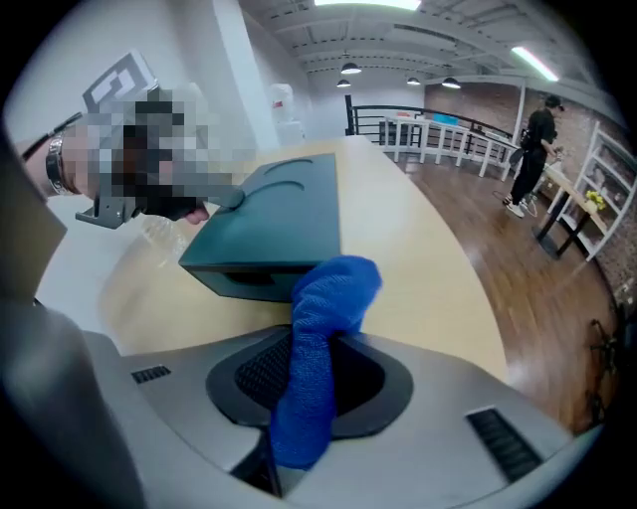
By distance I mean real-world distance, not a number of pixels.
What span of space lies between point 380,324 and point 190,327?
0.670 feet

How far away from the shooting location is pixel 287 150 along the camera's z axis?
2.057 ft

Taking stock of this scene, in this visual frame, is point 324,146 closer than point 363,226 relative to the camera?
No

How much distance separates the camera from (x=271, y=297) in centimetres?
13.5

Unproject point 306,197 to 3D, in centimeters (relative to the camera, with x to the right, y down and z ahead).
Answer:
(-0.9, -5.4, 13.6)

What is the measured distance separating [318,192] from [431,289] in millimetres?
146

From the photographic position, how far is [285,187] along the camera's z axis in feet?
0.530

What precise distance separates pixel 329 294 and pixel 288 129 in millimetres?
1975

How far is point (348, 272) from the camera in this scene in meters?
0.099

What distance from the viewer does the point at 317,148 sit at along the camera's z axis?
548mm

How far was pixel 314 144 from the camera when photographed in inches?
24.39

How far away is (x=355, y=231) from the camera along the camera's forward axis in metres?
0.189

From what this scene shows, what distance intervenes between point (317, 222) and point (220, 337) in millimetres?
146

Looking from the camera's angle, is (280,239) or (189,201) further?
(189,201)

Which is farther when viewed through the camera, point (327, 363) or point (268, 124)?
point (268, 124)

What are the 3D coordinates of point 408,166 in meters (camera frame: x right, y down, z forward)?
(1.577, -1.491, 2.095)

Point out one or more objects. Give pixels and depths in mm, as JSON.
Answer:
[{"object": "blue cloth", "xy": [320, 318], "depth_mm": 91}]

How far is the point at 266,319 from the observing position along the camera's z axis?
133 millimetres
